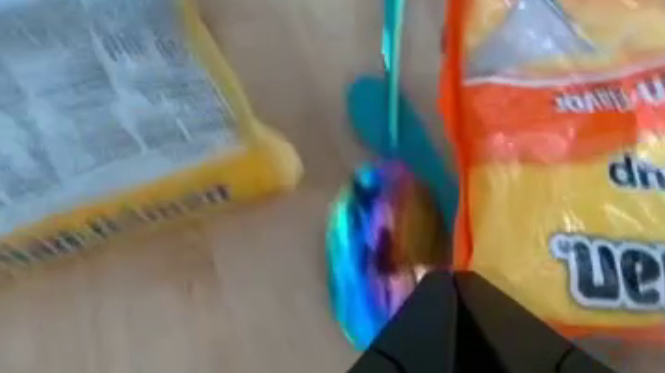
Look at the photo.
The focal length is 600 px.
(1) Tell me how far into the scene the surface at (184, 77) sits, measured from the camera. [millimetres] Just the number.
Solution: 172
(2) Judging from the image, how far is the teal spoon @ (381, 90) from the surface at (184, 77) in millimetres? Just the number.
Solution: 62
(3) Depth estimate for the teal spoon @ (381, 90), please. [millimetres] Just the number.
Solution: 197
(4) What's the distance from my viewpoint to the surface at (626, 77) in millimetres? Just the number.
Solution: 134
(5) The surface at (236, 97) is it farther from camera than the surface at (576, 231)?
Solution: Yes.
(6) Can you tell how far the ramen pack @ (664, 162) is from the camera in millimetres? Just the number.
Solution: 125
